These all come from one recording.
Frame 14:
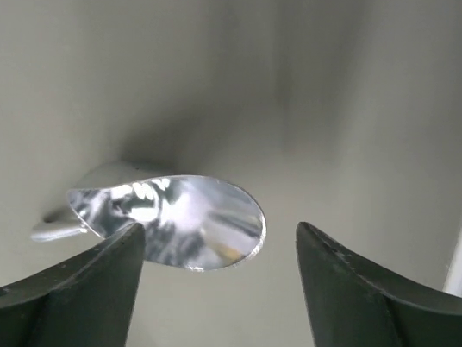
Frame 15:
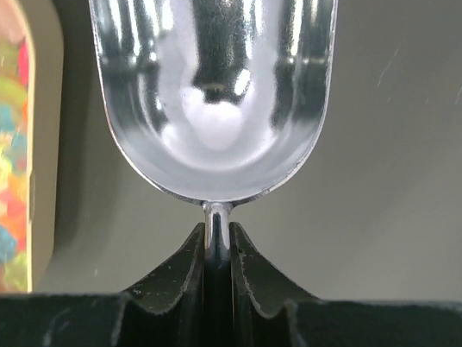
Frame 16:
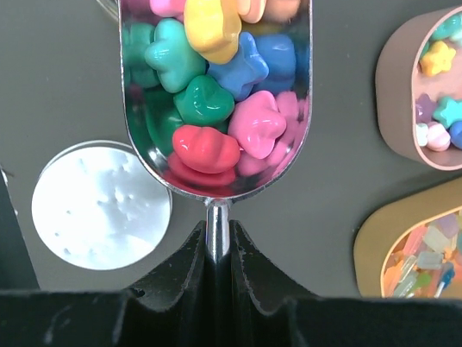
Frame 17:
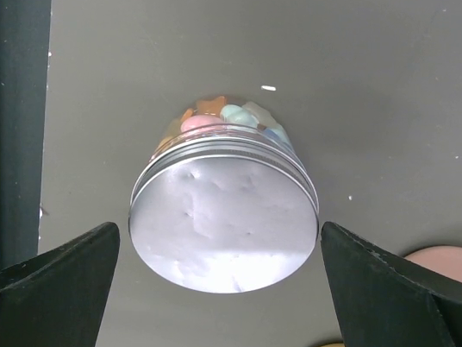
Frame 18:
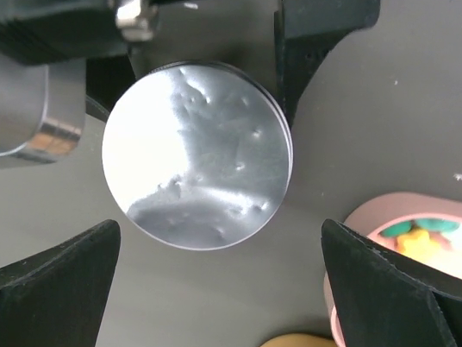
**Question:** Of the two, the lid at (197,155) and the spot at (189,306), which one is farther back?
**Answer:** the spot at (189,306)

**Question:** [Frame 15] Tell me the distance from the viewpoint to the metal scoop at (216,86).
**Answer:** 96 millimeters

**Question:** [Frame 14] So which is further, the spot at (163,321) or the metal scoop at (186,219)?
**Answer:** the spot at (163,321)

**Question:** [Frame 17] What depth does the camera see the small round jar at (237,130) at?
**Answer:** 150 millimeters

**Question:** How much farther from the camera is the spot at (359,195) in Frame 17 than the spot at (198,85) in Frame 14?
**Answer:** 52 millimeters

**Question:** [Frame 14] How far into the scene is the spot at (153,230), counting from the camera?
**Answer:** 184 millimeters

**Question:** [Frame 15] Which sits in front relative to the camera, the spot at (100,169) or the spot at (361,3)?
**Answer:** the spot at (361,3)

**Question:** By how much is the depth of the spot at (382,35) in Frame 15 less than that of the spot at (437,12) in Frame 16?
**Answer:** 39 millimeters

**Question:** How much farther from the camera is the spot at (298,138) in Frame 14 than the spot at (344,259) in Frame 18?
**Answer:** 51 millimeters

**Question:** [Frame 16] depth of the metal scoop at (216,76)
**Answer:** 112 millimeters

